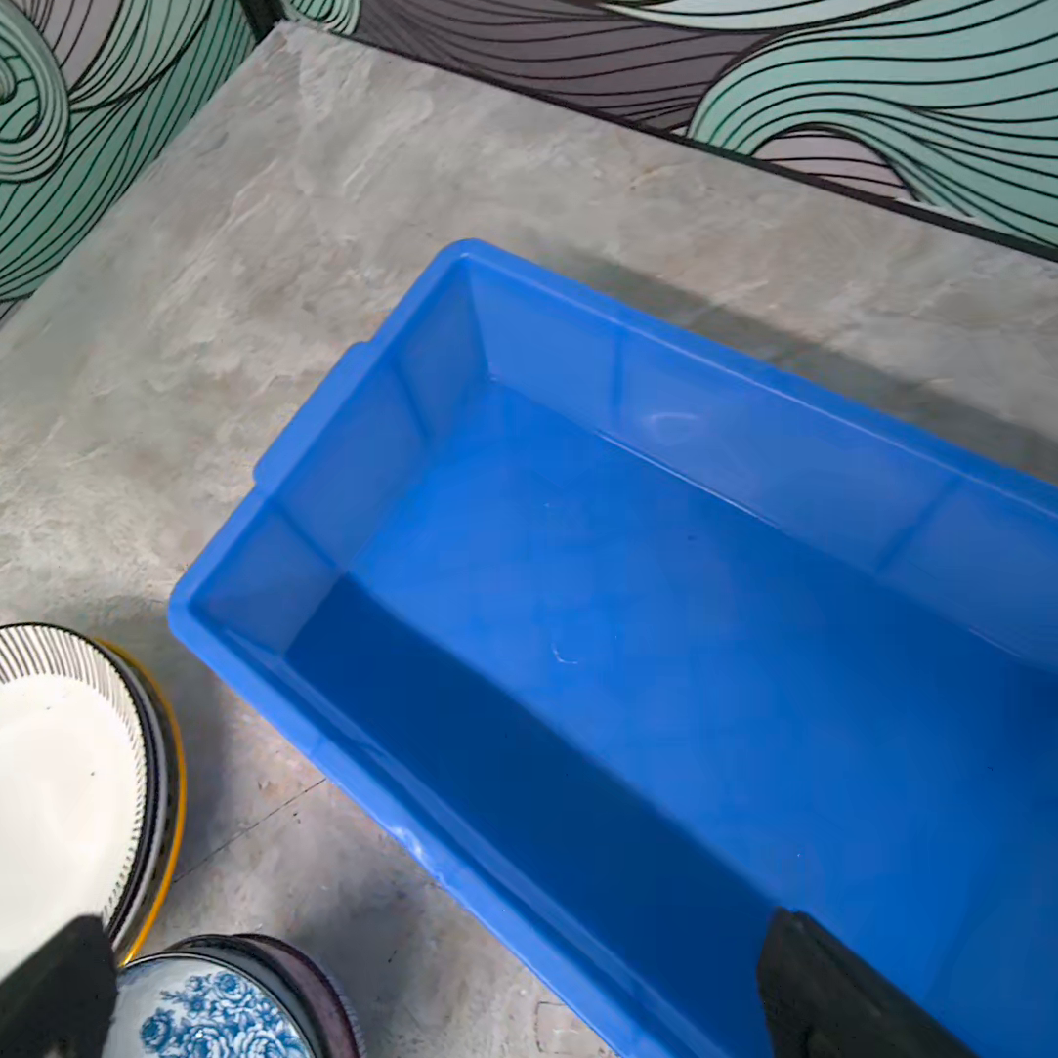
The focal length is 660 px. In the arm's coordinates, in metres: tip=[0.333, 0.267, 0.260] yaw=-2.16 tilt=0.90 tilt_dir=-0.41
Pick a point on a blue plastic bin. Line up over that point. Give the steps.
Blue plastic bin: at (702, 655)
Where the gripper would land: (521, 913)
Gap right in the image ≈ 0.091 m
Gap up in the image ≈ 0.109 m
Image right, in the arm's axes = (cos(yaw), sin(yaw)) = (cos(-2.16), sin(-2.16)) = (-0.556, -0.831)
Image up, in the arm's axes = (-sin(yaw), cos(yaw)) = (0.831, -0.556)
Move = gap right · image right + gap up · image up = 0.091 · (-0.556, -0.831) + 0.109 · (0.831, -0.556) = (0.040, -0.136) m
New position = tip + move = (0.333, 0.267) + (0.040, -0.136) = (0.373, 0.131) m
Distance to move = √(0.040² + (-0.136)²) = 0.142 m
Already lined up (within 0.02 m)? 0.142 ≥ 0.02, so no
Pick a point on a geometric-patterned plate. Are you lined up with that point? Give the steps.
Geometric-patterned plate: at (6, 811)
Where the gripper would land: (521, 913)
Gap right in the image ≈ -0.317 m
Gap up in the image ≈ 0.049 m
Image right, in the arm's axes = (cos(yaw), sin(yaw)) = (cos(-2.16), sin(-2.16)) = (-0.556, -0.831)
Image up, in the arm's axes = (-sin(yaw), cos(yaw)) = (0.831, -0.556)
Move = gap right · image right + gap up · image up = -0.317 · (-0.556, -0.831) + 0.049 · (0.831, -0.556) = (0.217, 0.236) m
New position = tip + move = (0.333, 0.267) + (0.217, 0.236) = (0.550, 0.503) m
Distance to move = √(0.217² + 0.236²) = 0.321 m
Lined up (within 0.02 m)? 0.321 ≥ 0.02, so no
